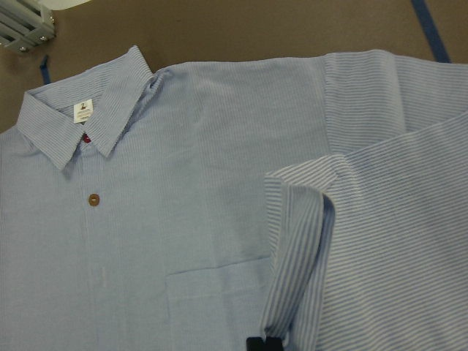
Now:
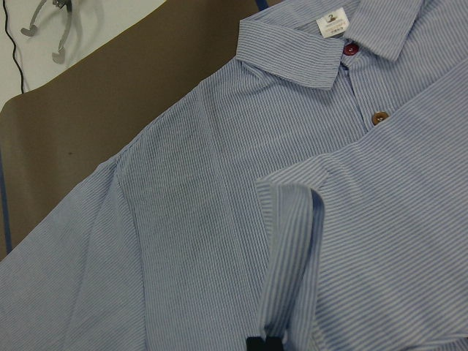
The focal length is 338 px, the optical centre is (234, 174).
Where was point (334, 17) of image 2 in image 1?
[85, 106]
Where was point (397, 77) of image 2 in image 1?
[110, 169]
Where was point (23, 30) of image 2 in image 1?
out of view
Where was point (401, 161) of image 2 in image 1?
[96, 236]
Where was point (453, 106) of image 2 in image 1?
[135, 200]
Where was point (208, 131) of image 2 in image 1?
out of view
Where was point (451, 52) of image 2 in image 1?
[145, 156]
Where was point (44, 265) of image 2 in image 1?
out of view
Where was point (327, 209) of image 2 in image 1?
[49, 263]
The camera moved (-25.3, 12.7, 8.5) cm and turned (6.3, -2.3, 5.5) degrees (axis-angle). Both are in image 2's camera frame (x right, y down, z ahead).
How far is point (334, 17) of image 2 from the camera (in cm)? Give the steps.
Same point in image 1: (85, 106)
Lens distortion: small
With the camera's turn undone = (85, 106) rotated by (-6.3, 2.3, -5.5) degrees = (99, 158)
Disparity in x = 99 - 334 = -235 px
Pixels from centre = 99 - 234 = -135 px
Depth = (focal length * move right - pixels from centre * move ahead) / disparity = (338 * (-25.3) - (-135) * 8.5) / (-235) = (-8551.4 - (-1147.5)) / (-235) = -7403.9 / (-235) = 31.5 cm
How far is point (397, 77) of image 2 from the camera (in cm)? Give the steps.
Same point in image 1: (110, 169)
Lens distortion: small
With the camera's turn undone = (110, 169) rotated by (-6.3, 2.3, -5.5) degrees = (126, 217)
Disparity in x = 126 - 397 = -271 px
Pixels from centre = 126 - 234 = -108 px
Depth = (focal length * move right - pixels from centre * move ahead) / disparity = (338 * (-25.3) - (-108) * 8.5) / (-271) = (-8551.4 - (-918)) / (-271) = -7633.4 / (-271) = 28.2 cm
